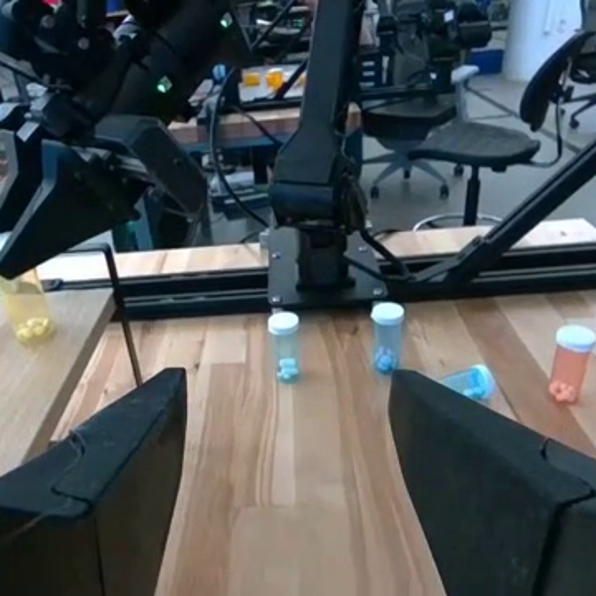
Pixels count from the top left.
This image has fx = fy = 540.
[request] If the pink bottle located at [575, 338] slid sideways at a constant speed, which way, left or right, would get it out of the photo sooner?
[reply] Right.
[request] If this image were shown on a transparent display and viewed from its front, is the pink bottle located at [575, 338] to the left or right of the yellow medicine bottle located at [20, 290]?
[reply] Right.
